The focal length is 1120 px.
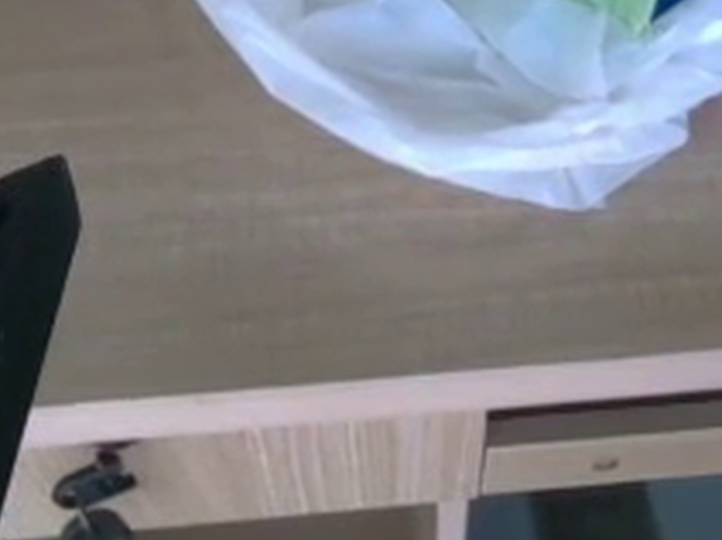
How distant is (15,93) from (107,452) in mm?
155

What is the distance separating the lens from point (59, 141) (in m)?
0.45

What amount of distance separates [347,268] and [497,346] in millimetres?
63

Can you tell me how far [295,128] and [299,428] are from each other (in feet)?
0.39

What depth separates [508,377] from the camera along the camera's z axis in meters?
0.39

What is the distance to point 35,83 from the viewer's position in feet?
1.54

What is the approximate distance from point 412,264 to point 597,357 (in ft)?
0.25

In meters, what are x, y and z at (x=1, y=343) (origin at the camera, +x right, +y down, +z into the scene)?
(-0.035, 0.007, 0.112)

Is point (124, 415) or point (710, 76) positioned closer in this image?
point (124, 415)

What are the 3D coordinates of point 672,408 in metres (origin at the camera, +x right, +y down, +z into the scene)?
(0.137, 0.061, 0.479)

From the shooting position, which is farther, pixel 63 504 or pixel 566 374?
pixel 63 504

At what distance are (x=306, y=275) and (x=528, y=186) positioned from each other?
0.289ft

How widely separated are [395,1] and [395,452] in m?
0.18

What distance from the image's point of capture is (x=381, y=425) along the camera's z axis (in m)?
0.45

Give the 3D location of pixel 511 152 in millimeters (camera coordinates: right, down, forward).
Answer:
(56, -41, 396)

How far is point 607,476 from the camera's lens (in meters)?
0.52

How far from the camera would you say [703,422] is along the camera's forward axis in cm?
47.2

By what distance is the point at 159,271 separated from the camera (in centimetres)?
41.6

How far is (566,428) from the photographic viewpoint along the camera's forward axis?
486mm

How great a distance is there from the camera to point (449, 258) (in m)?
0.42
